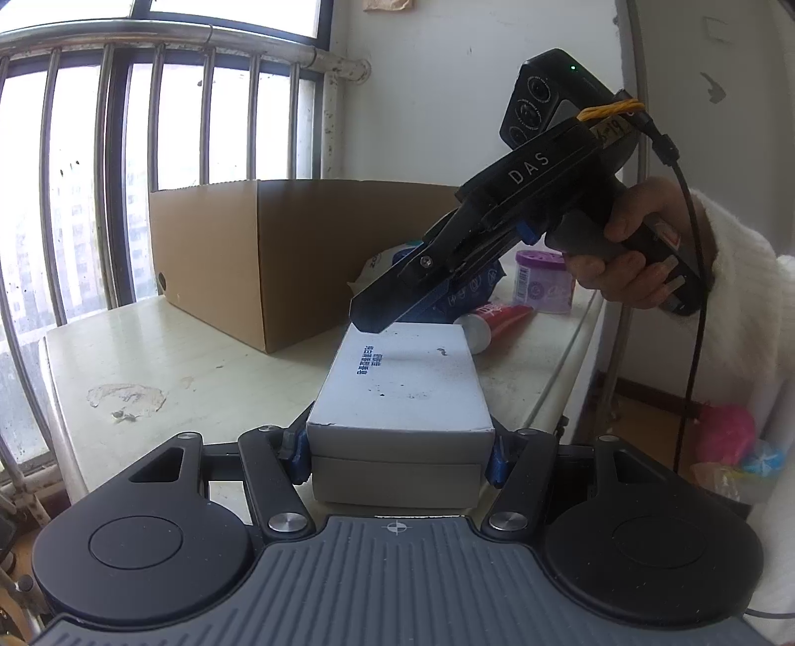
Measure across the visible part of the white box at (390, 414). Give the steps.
Real span ~ 5.4 cm
Endpoints: (310, 414), (490, 416)
Apparent span = sqrt((490 - 310)**2 + (416 - 414)**2) = 180 px
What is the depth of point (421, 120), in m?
0.819
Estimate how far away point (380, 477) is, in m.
0.107
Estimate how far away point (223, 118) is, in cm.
69.2
